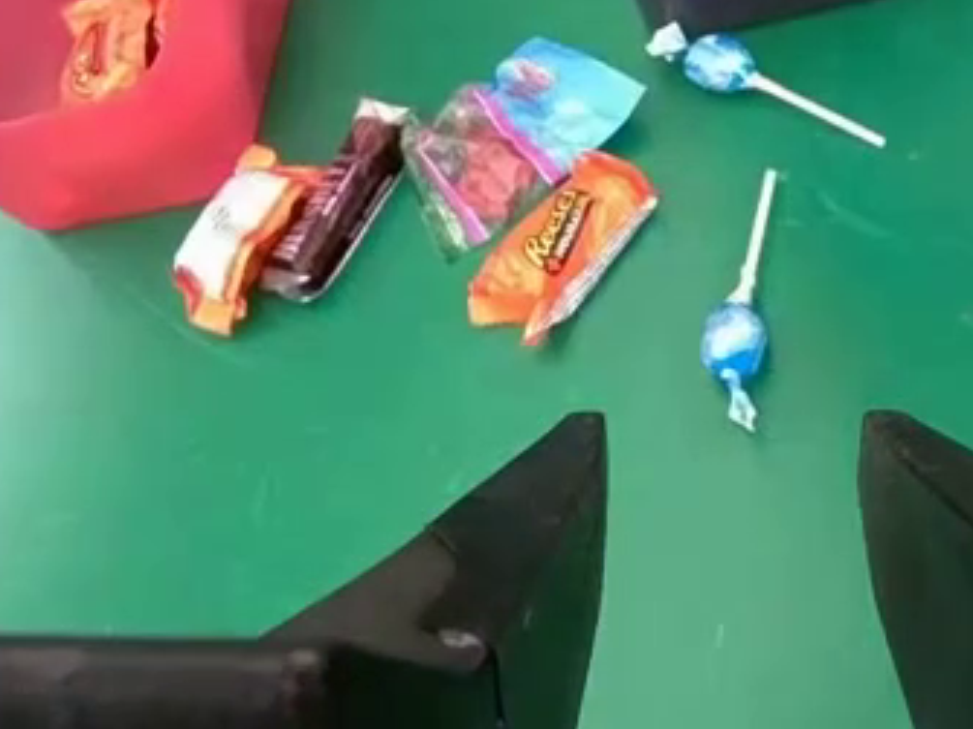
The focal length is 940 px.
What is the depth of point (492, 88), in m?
0.374
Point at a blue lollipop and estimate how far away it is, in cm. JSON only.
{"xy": [733, 347], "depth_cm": 27.5}
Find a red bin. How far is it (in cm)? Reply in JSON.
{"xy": [79, 161], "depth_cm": 36.4}
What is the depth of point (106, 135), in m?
0.351
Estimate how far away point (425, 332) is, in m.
0.327
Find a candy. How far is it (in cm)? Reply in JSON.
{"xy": [544, 268], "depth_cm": 30.6}
